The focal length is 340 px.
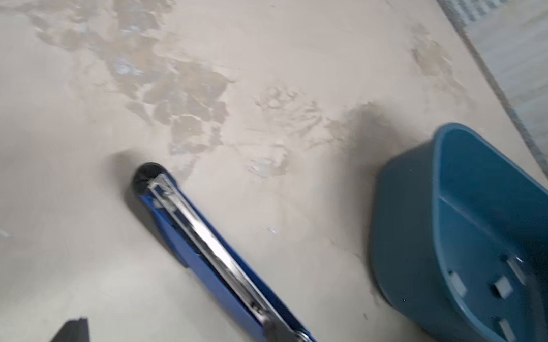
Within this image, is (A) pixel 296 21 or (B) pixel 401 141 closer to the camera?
(A) pixel 296 21

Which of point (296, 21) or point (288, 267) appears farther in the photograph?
point (296, 21)

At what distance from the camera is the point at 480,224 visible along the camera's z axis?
0.441m

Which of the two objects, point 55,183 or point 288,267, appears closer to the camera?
point 55,183

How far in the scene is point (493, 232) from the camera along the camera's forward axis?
1.470ft

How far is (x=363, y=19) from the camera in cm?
46.5

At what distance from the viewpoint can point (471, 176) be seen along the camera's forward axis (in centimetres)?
39.7

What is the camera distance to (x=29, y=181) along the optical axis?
0.177m

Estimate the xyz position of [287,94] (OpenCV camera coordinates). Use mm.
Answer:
(9, -69, 338)

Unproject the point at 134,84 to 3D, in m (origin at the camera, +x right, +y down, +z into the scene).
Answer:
(-0.105, -0.061, 0.240)

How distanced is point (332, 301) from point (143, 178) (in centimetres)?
17.8

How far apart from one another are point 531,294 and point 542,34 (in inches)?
13.96

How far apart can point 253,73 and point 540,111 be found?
1.644 ft

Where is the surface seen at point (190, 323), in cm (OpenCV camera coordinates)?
(-5.4, 9.1, 21.7)

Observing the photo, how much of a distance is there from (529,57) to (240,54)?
0.495 meters

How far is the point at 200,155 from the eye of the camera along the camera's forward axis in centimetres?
25.8

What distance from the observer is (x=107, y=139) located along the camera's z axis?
21.4cm

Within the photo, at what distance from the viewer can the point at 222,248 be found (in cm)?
21.7

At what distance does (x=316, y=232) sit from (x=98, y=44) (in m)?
0.226

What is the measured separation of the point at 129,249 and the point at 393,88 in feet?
1.177

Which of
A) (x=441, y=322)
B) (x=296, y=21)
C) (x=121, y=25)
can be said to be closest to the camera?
(x=121, y=25)

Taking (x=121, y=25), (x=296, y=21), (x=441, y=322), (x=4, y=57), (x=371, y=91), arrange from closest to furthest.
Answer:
(x=4, y=57) → (x=121, y=25) → (x=441, y=322) → (x=296, y=21) → (x=371, y=91)

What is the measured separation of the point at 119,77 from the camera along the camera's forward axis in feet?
0.766
